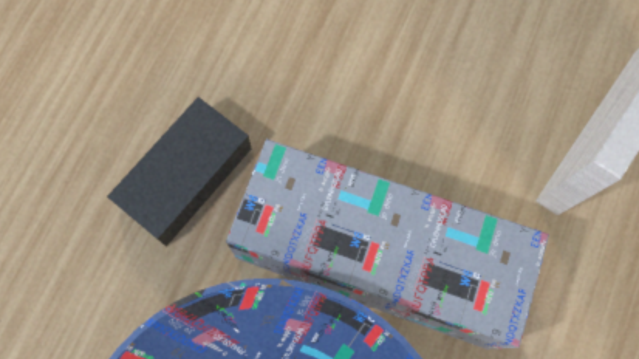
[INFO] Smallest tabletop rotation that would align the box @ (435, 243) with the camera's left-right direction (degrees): 19
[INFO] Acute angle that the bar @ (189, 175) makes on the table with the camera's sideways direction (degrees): 52
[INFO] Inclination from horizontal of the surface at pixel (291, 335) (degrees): 56
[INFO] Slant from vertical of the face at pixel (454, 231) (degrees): 90
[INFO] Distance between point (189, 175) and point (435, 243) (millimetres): 126
